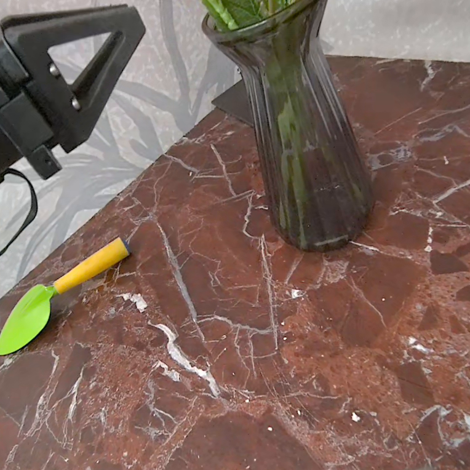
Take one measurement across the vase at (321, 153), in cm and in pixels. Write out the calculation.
Physical size ≈ 20.0 cm
Edges: (273, 15), (352, 238)
Size in pixels = sqrt((352 - 273)^2 + (238 - 15)^2) = 237 px
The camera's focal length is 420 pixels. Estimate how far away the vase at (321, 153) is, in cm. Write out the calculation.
Distance from the camera = focal length * physical size / size in pixels = 420 * 20.0 / 237 = 35.4 cm
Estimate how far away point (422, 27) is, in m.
0.541
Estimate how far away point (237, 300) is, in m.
0.422
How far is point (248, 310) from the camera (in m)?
0.407
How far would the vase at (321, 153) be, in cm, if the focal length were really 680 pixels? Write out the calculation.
Distance from the camera = focal length * physical size / size in pixels = 680 * 20.0 / 237 = 57.4 cm
